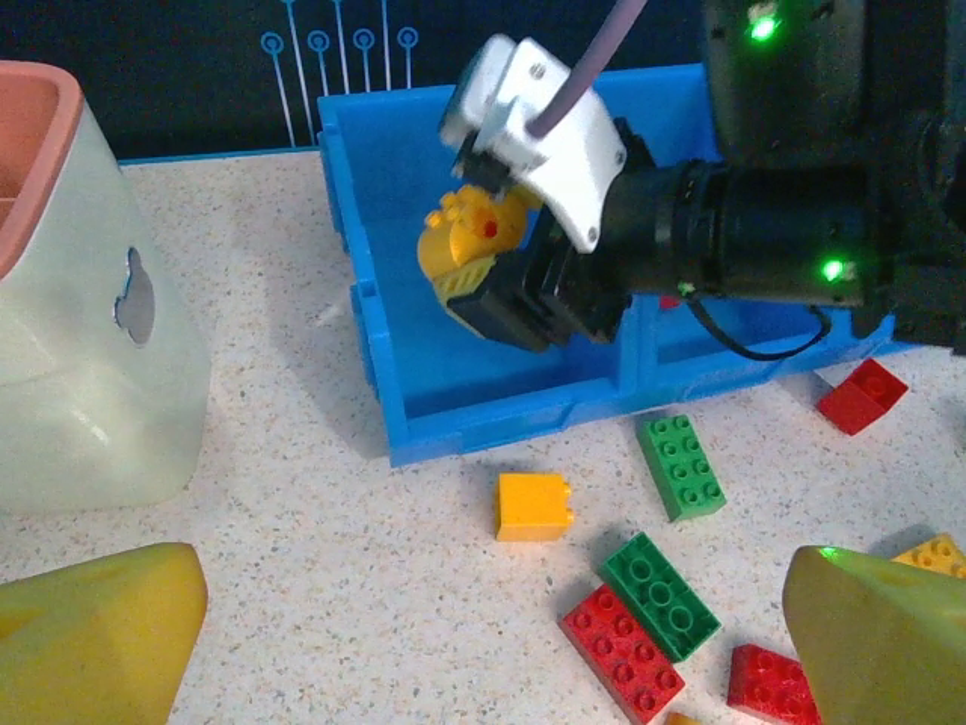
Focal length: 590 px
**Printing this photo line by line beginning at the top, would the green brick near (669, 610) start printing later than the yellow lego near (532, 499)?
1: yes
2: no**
1: yes

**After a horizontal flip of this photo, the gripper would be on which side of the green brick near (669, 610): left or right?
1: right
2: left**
1: right

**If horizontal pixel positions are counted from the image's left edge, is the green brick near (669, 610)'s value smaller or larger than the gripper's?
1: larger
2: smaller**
1: larger

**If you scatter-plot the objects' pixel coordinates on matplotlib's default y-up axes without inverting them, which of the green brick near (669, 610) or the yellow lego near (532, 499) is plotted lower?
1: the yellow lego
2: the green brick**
1: the yellow lego

